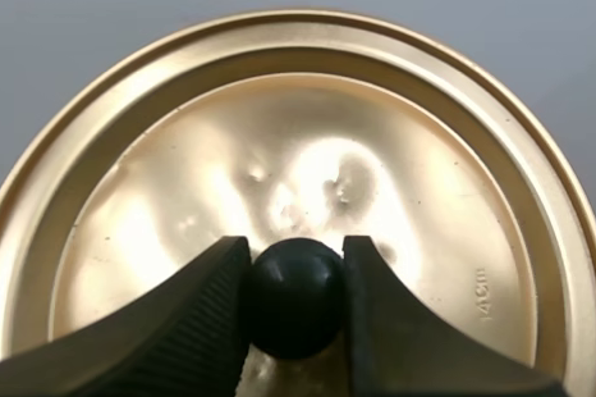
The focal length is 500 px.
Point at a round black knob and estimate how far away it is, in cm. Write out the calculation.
Location: (297, 299)
Endpoints: (293, 240), (293, 359)
Span in pixels = 359 − 240 = 119 px
Physical span ≈ 2.7 cm
Depth = focal length × physical span ÷ span in pixels = 500 × 2.7 ÷ 119 = 11.3 cm
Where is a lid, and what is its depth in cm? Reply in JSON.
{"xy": [444, 211], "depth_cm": 14.5}
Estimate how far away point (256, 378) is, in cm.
12.8
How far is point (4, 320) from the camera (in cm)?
12.4
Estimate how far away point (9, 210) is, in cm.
13.1
